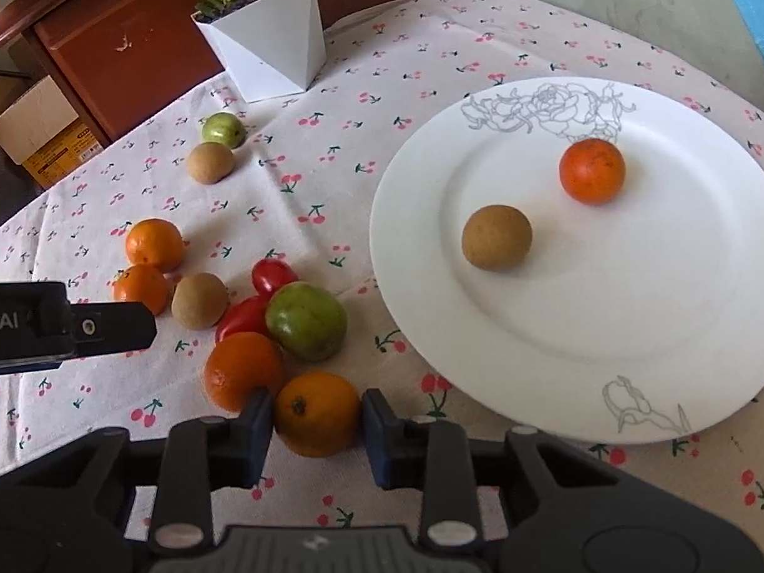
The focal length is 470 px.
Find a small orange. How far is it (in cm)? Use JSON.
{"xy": [318, 414], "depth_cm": 13.0}
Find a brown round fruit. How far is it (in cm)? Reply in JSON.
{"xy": [497, 237], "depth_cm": 16.3}
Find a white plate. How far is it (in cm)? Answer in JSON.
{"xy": [708, 320], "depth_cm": 12.9}
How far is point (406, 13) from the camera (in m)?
0.365
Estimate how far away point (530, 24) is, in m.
0.293
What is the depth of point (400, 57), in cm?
32.2
